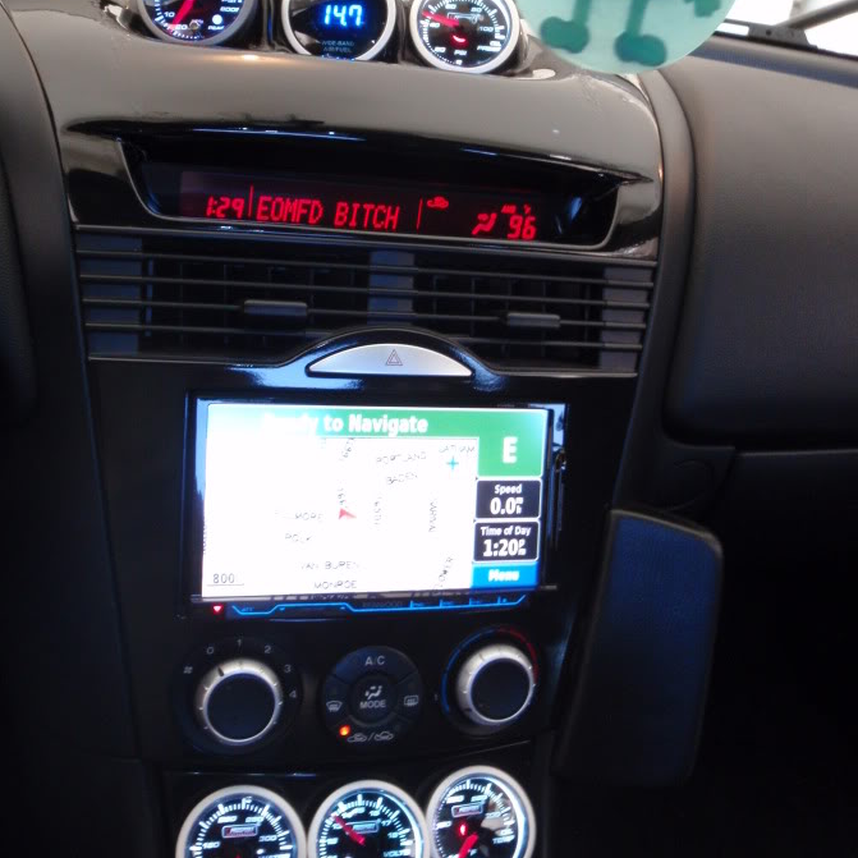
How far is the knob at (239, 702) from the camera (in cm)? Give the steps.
Endpoints: (239, 658), (239, 747)
Physical span ≈ 3.7 cm
Apparent span = 747 - 658 = 89 px
Focal length ≈ 1060 px
Depth = focal length * physical span / apparent span = 1060 * 3.7 / 89 = 44.1 cm
